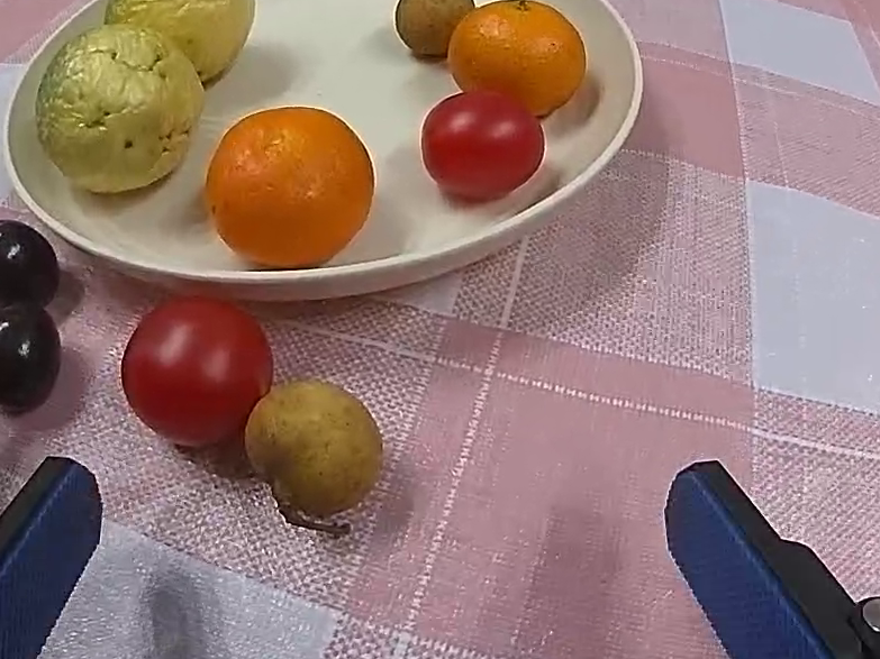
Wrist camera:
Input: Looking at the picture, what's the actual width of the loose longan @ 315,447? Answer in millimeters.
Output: approximately 26 mm
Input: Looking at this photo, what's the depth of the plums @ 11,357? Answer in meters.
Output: approximately 0.138 m
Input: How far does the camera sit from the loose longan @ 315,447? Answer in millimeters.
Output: approximately 118 mm
